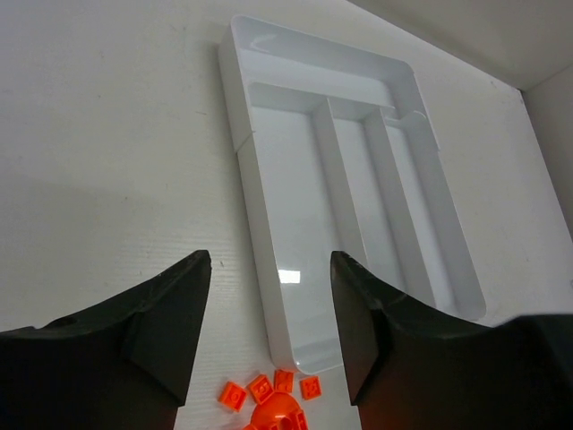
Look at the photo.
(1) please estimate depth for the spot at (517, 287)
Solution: 50.5 centimetres
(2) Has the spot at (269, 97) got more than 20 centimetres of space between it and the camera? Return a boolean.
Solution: true
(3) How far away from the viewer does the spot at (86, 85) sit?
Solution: 29.1 centimetres
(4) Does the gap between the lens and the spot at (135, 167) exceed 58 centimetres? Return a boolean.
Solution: false
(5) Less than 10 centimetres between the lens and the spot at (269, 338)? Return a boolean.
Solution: false
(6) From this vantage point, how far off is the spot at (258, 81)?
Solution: 33.2 centimetres
